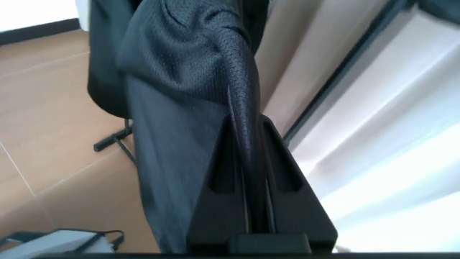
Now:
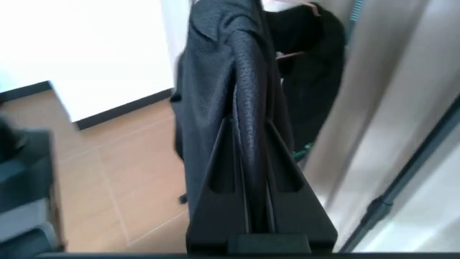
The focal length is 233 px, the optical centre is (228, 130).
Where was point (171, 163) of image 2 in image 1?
[81, 109]
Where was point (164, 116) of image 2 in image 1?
[69, 54]
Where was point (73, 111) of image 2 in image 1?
out of view
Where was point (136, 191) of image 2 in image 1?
[38, 140]
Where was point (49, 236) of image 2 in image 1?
out of view
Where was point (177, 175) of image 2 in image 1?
[89, 122]
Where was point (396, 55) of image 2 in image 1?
[308, 20]
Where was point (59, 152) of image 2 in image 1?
out of view
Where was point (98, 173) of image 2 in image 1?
out of view
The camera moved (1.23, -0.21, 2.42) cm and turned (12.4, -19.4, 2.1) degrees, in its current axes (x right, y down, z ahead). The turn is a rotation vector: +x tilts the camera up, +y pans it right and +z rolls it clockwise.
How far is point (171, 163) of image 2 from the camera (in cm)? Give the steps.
Match in image 1: (81, 109)
Lens distortion: small
With the camera's turn undone = (81, 109) rotated by (-12.4, 19.4, -2.1) degrees = (175, 163)
Disparity in x = 175 - 171 = 4 px, too small to triangulate
Depth ≈ 145.4 cm
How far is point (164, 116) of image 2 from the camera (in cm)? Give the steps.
Match in image 1: (69, 54)
Lens distortion: small
With the camera's turn undone = (69, 54) rotated by (-12.4, 19.4, -2.1) degrees = (168, 118)
Disparity in x = 168 - 164 = 4 px, too small to triangulate
Depth ≈ 179.2 cm
